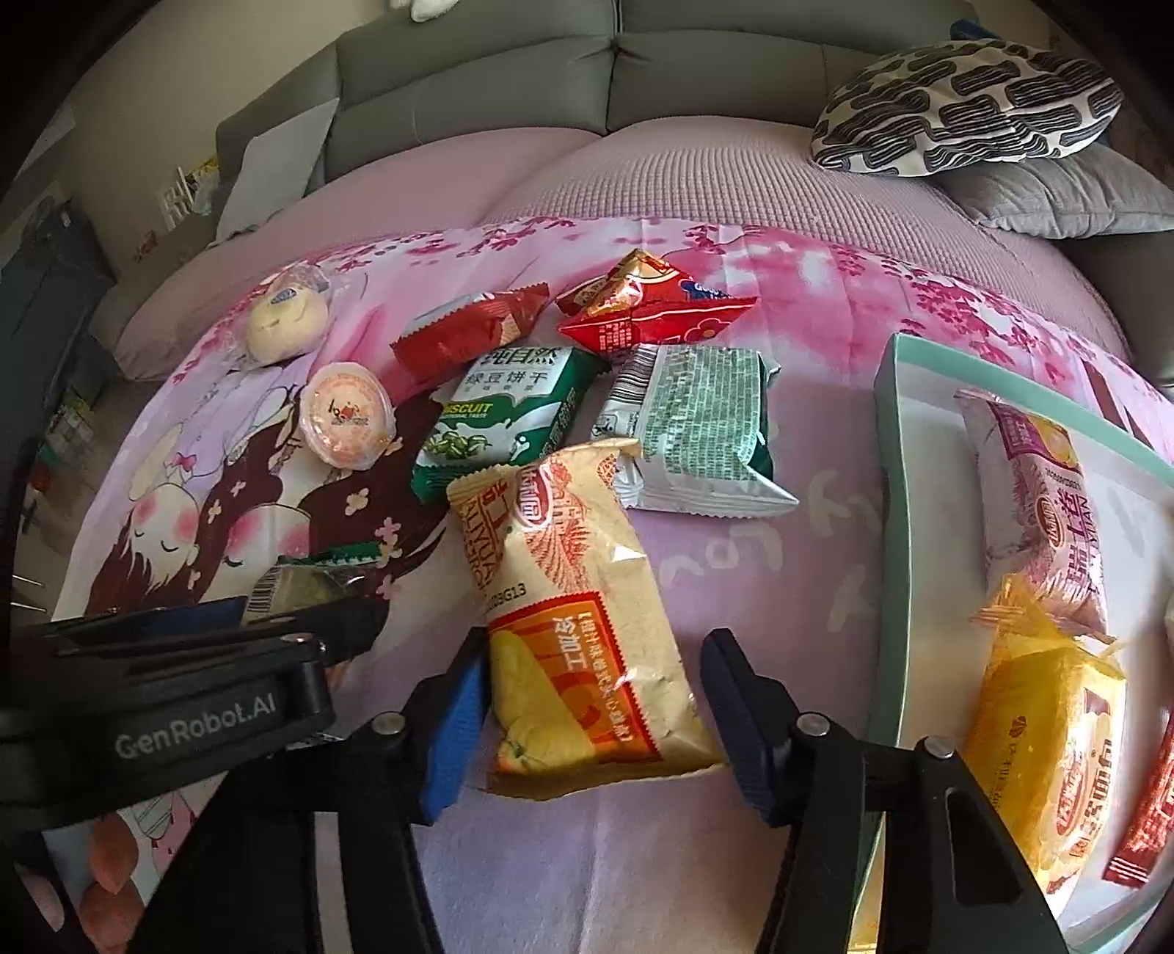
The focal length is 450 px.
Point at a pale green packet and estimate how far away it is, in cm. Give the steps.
Pixel: (695, 405)
Endpoints: (593, 431), (767, 431)
Apparent size = 767 − 593 = 174 px
Physical size ≈ 5.3 cm
Depth = focal length × physical size / apparent size = 450 × 5.3 / 174 = 13.7 cm
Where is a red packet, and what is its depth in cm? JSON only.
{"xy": [646, 303], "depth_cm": 14.9}
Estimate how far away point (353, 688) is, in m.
0.129
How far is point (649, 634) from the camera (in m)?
0.095
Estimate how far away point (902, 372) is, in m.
0.149
